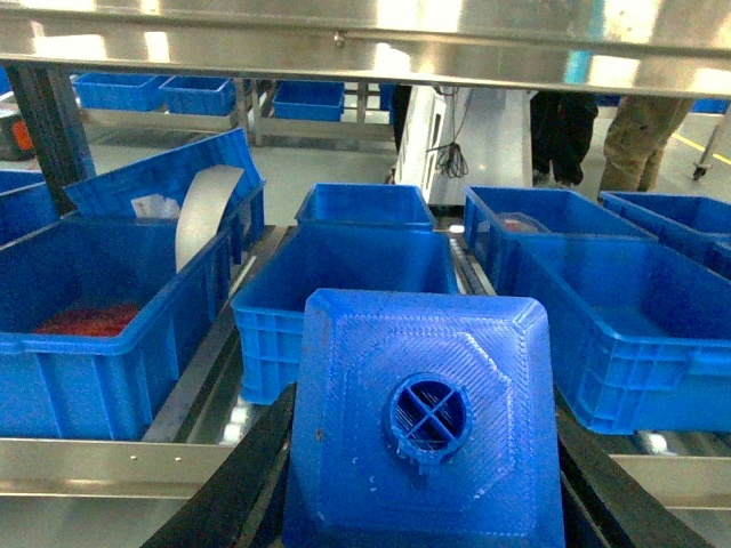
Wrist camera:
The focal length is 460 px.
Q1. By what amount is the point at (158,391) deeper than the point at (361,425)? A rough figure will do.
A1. 58 cm

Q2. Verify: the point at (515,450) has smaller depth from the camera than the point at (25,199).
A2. yes

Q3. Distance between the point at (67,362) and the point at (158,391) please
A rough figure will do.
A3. 14 cm

